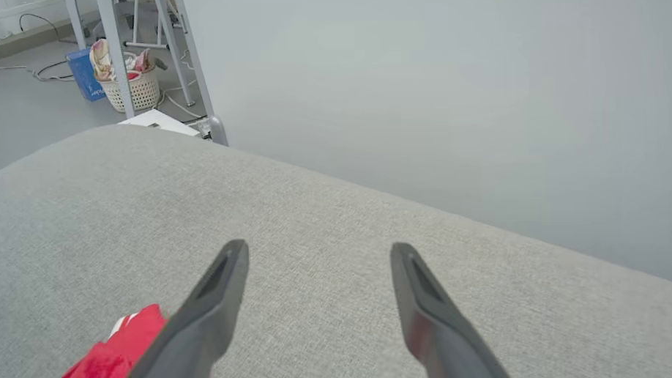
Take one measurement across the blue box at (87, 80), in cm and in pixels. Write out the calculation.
Real size ≈ 22.3 cm
Edges: (77, 51), (94, 100)
Size in pixels = √((94 − 77)² + (100 − 51)²) = 52 px
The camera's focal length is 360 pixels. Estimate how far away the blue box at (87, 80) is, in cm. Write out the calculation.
Depth = focal length × real size ÷ size in pixels = 360 × 22.3 ÷ 52 = 154.4 cm
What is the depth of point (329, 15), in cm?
51.7
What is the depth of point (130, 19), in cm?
271.6
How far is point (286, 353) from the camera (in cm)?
25.0
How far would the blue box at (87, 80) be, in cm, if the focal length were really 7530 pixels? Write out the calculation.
Depth = focal length × real size ÷ size in pixels = 7530 × 22.3 ÷ 52 = 3229.2 cm
